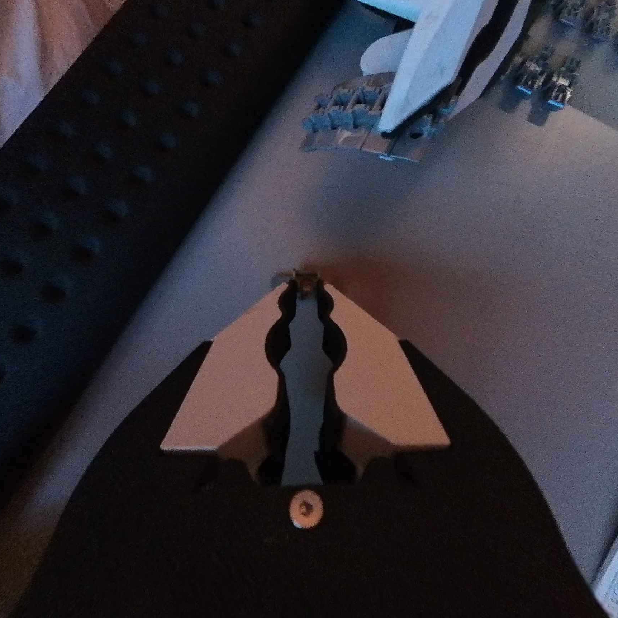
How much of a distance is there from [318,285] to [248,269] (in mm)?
50

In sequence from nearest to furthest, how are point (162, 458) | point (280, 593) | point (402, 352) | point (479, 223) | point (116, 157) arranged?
1. point (280, 593)
2. point (162, 458)
3. point (402, 352)
4. point (116, 157)
5. point (479, 223)

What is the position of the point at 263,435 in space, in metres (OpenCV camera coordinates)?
(-0.011, 0.030, 0.070)

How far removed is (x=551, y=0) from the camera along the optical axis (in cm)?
19.3

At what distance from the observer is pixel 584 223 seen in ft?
0.560

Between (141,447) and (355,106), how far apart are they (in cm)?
13.2

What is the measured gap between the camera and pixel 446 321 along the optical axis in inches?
6.29

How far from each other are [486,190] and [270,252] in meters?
0.134

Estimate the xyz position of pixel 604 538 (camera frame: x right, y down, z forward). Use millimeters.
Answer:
(149, 116, 145)

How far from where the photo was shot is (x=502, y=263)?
0.166 meters

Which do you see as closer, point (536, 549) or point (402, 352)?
point (536, 549)

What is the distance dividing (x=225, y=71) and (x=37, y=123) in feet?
0.321

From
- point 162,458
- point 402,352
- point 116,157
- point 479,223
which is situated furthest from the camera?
point 479,223

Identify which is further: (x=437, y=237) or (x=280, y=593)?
(x=437, y=237)

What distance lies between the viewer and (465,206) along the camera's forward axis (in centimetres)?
17.0

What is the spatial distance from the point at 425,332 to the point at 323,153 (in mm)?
120

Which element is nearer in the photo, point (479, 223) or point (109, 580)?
point (109, 580)

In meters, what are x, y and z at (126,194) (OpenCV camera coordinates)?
(-0.089, -0.056, 0.142)

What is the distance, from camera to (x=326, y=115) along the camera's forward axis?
12.1 centimetres

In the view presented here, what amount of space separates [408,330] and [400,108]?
10.3 centimetres

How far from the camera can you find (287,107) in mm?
176

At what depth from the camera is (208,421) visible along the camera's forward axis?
0.228 feet

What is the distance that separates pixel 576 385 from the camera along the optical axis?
0.156 m
